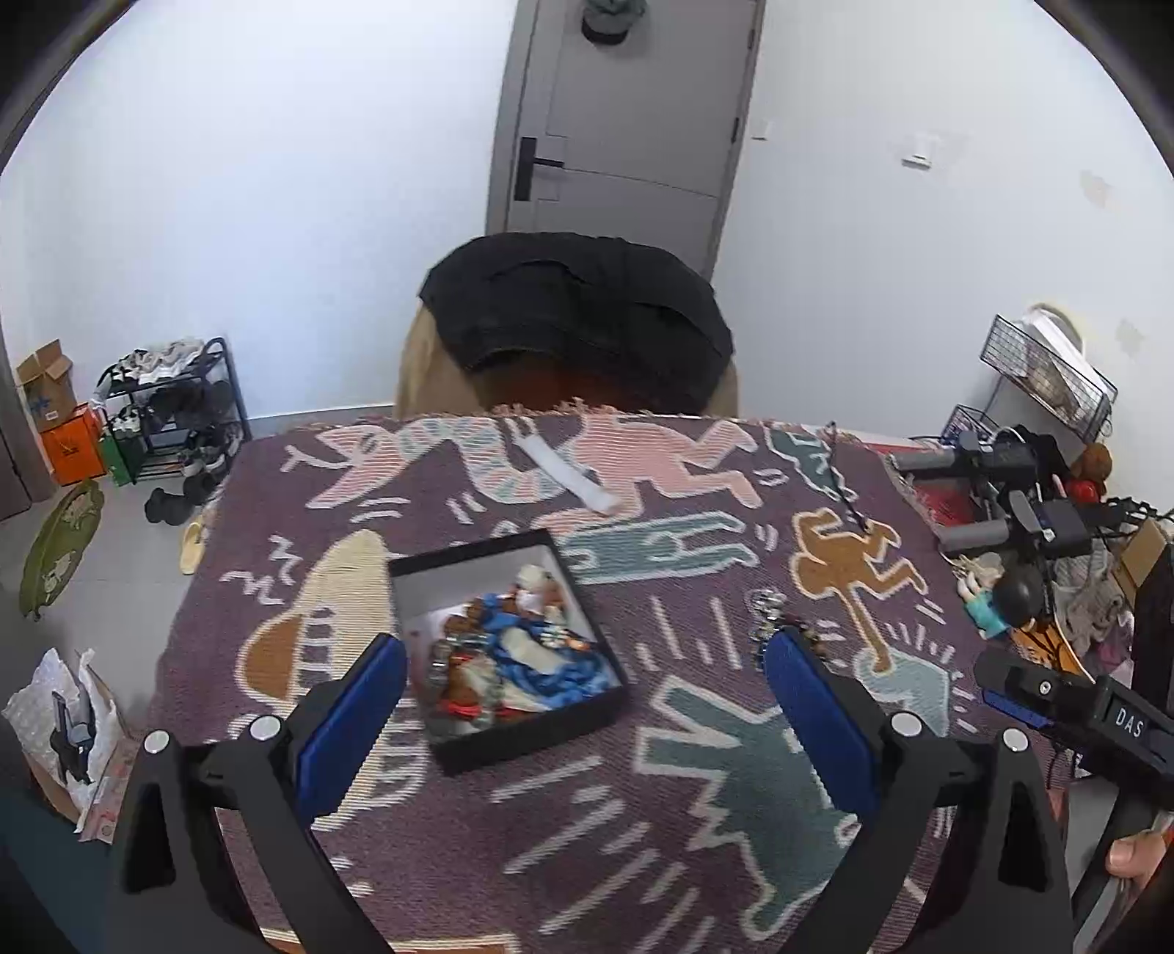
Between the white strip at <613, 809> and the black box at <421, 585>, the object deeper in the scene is the black box.
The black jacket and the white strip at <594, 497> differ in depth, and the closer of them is the white strip.
